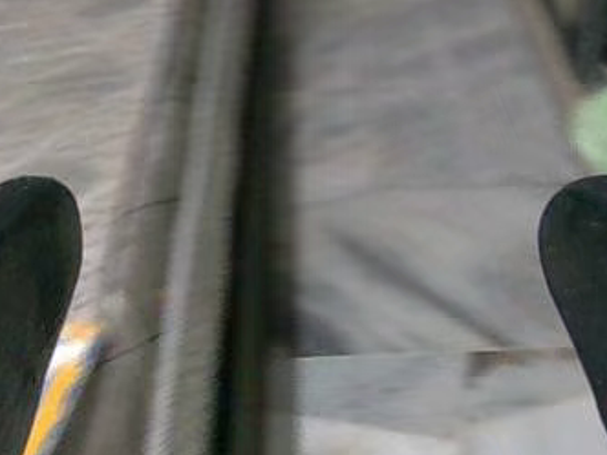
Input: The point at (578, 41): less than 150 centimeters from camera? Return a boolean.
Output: True
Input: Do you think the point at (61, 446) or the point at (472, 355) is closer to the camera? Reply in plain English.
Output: It's the point at (61, 446).
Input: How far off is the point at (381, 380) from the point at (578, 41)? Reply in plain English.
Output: It comes to 56.1 centimeters.
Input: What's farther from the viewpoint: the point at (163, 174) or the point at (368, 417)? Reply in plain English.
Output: The farther one is the point at (368, 417).
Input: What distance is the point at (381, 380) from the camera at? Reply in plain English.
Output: 89.3 centimeters, roughly.
